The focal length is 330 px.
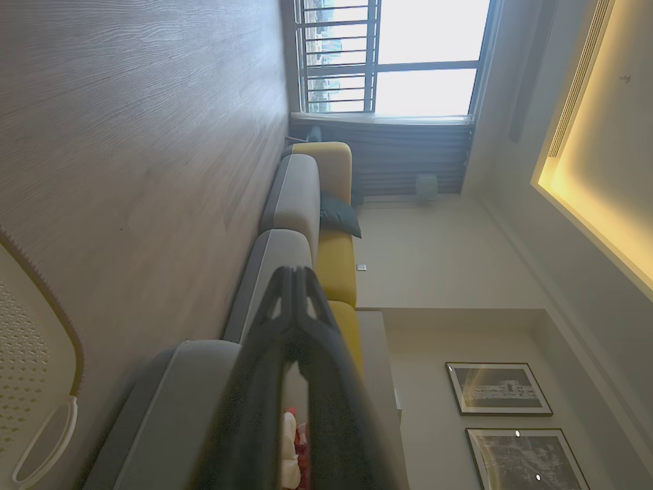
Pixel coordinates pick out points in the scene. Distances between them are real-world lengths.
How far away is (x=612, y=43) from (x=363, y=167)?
7.867ft

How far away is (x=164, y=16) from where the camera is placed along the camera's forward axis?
920mm

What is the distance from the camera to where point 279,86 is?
9.728 ft

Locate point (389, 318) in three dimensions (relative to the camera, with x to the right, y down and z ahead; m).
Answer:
(0.491, 0.582, 2.708)

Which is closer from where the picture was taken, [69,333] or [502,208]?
[69,333]

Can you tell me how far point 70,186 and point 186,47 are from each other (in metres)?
0.744

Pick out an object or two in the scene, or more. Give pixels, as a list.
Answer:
- bright window [393,62]

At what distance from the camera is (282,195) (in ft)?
7.453

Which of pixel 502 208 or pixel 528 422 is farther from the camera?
pixel 502 208

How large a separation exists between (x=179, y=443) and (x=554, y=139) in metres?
3.772

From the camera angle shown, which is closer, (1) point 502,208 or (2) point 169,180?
(2) point 169,180

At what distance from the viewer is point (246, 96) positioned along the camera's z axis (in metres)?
1.832

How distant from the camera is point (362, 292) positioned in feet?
9.207

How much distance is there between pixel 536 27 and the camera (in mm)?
3302

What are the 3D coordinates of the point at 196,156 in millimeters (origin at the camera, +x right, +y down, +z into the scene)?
(-476, -324, 1163)

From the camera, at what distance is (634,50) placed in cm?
247.7

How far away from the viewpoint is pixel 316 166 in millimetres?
2913

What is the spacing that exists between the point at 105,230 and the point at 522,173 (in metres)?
3.847
